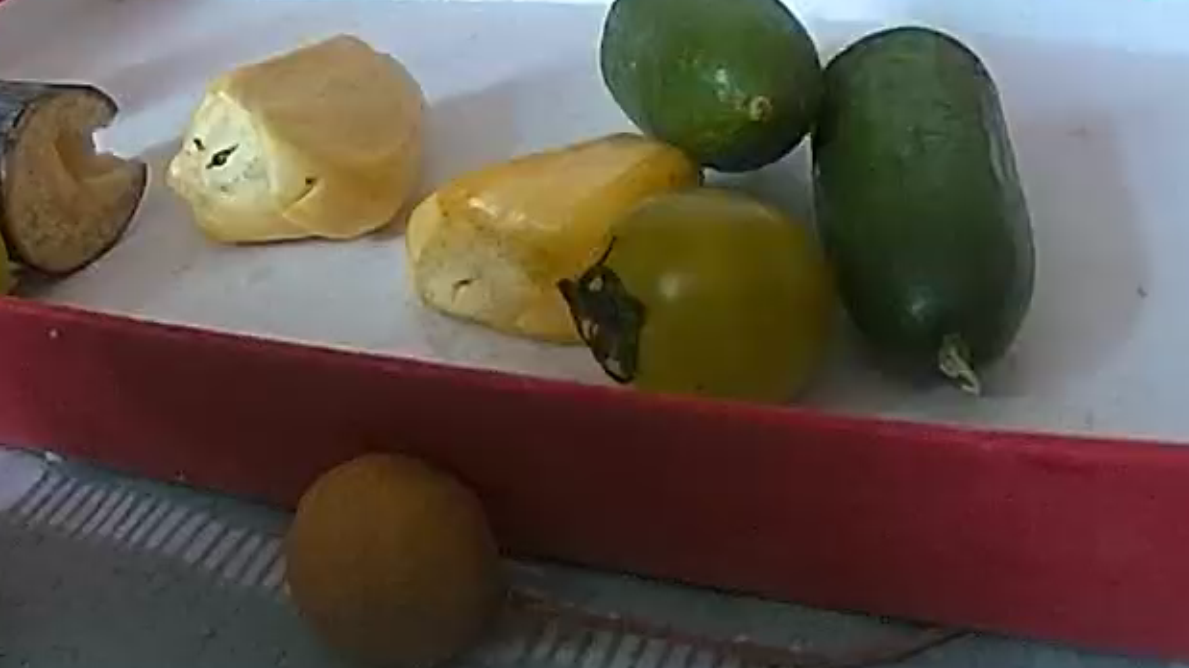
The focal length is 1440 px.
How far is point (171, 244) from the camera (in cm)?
25.0
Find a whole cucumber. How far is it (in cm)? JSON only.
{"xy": [921, 187], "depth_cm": 20.9}
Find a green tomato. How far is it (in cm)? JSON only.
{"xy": [707, 300], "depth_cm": 18.9}
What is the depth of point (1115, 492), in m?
0.156
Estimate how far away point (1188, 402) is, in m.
0.211
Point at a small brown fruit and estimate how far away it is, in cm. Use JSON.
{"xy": [396, 576], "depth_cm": 16.1}
